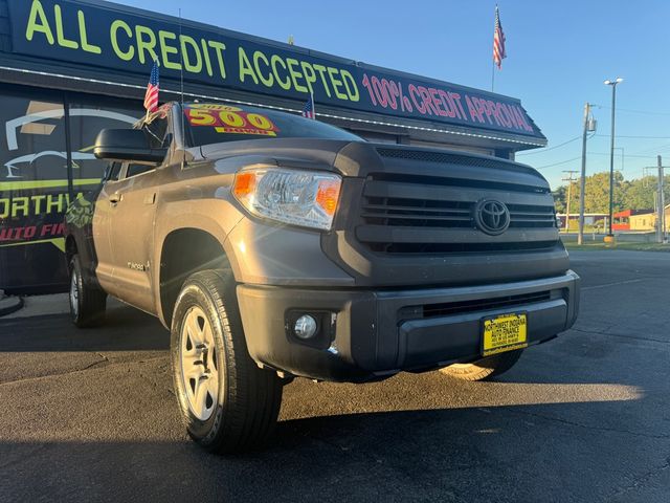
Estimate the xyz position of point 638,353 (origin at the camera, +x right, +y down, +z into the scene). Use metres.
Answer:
(2.70, 0.91, 4.63)

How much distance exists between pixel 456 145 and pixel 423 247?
40.4ft

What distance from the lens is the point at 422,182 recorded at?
2.48 m

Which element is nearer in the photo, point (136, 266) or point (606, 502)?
point (606, 502)

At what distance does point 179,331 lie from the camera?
2949 mm

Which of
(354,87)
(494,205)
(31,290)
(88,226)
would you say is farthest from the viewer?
(354,87)

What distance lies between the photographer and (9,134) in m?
7.82

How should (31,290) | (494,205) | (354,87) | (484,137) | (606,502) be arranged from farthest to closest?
(484,137)
(354,87)
(31,290)
(494,205)
(606,502)

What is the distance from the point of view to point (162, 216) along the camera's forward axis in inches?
125

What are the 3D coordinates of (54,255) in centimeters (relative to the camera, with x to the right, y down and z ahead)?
(-444, 6, 825)

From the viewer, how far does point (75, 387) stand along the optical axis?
3674 millimetres

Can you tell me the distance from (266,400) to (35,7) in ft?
24.2

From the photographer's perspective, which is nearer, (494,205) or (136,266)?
(494,205)

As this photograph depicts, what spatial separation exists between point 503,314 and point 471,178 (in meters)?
0.69

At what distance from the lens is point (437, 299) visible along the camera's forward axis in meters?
2.32

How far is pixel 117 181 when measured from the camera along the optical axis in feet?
14.2

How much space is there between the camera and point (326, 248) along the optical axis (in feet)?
7.33

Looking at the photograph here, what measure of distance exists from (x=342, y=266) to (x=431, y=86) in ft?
38.2

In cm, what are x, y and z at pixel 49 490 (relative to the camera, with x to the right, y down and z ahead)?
(-126, 106, 229)

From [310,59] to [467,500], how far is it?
31.8 feet

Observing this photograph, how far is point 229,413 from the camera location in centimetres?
246

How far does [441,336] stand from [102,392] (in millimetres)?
2491

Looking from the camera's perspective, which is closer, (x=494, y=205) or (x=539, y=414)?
(x=494, y=205)
